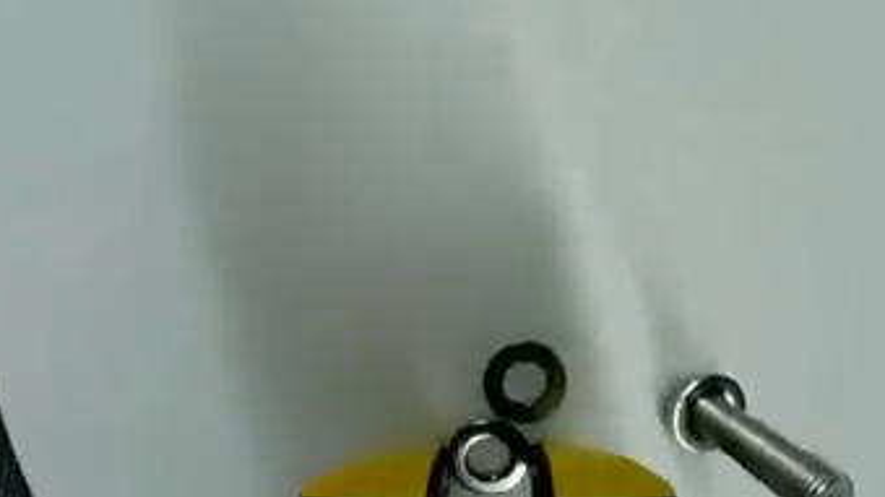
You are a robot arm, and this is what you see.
the small steel washer seen at (521, 355) span across	20 mm.
depth to the small steel washer seen at (521, 355)	124 mm.
